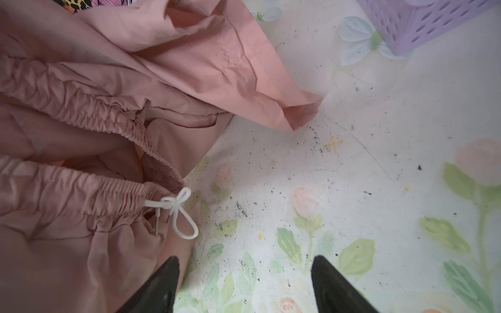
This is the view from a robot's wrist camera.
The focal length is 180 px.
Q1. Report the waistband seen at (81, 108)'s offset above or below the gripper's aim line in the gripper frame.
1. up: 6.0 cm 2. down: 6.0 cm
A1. 1

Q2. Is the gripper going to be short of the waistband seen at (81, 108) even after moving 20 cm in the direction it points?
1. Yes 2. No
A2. 2

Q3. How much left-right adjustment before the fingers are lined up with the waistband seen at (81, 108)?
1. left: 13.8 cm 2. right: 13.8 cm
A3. 1

